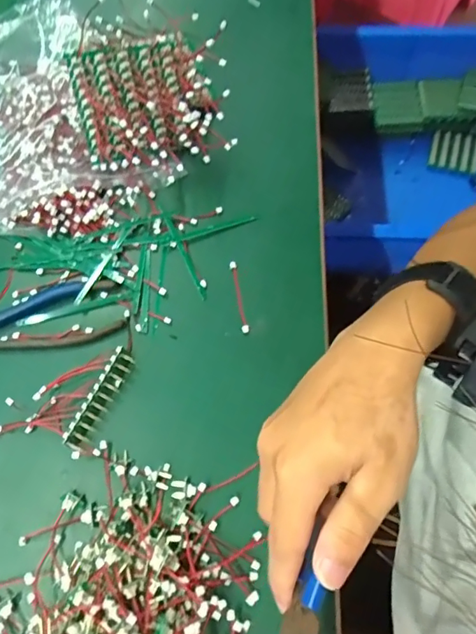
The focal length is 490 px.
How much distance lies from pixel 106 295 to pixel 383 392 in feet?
0.72

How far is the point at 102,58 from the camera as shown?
37.3 cm

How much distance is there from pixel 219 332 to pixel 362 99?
0.66 metres

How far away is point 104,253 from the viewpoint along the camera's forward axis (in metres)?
0.38

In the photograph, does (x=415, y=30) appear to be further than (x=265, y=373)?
Yes

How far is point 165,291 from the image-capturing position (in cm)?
37.5

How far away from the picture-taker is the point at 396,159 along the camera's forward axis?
34.83 inches

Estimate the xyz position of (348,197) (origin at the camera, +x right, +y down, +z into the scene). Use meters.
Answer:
(0.192, -0.208, 0.847)

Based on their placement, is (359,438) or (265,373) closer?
(359,438)

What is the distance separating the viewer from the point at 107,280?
375mm

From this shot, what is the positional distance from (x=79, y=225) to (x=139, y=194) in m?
0.06

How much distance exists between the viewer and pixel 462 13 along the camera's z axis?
189.2 cm

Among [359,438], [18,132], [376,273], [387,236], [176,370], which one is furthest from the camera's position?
[376,273]

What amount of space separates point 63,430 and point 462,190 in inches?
31.31

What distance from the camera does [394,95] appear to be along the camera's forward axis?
2.776 feet

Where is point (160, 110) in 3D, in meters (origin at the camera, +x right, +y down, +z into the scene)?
(-0.063, -0.168, 0.394)

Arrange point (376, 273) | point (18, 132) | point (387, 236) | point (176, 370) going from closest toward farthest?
point (176, 370) < point (18, 132) < point (387, 236) < point (376, 273)

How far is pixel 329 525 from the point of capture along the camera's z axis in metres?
0.24

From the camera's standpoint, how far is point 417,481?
462 millimetres

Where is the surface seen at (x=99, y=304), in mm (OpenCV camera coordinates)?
(-105, -9, 372)

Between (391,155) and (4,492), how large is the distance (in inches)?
31.94

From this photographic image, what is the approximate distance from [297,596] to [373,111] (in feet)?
2.66

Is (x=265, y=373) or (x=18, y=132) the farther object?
(x=18, y=132)
